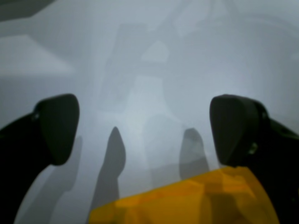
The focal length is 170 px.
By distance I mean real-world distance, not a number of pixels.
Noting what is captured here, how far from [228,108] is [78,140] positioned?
137mm

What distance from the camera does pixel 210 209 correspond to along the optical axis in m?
0.12

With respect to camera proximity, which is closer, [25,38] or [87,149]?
[87,149]

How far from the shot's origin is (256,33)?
0.16 metres

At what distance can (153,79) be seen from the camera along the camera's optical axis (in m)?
0.17

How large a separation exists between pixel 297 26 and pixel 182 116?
0.437ft

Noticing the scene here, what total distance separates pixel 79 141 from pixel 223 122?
13.3 centimetres

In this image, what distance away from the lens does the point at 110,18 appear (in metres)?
0.20

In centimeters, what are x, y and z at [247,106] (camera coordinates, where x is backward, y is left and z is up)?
(-6.3, -3.7, 0.2)

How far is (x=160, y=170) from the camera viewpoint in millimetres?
139

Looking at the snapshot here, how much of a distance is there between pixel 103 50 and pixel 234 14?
0.14 meters

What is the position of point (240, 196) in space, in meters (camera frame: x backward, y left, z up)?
(-0.120, -0.065, -0.060)

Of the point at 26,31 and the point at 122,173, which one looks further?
the point at 26,31

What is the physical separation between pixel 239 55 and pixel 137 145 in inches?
4.87

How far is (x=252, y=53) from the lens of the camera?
6.04 inches

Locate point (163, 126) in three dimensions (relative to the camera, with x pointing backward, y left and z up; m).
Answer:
(-0.149, -0.012, -0.013)

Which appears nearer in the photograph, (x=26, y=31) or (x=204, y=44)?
(x=204, y=44)

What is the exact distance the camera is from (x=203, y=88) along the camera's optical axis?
5.99 inches

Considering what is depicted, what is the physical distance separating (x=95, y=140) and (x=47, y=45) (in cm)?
13.9

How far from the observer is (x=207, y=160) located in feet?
0.44

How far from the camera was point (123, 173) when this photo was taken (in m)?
0.14
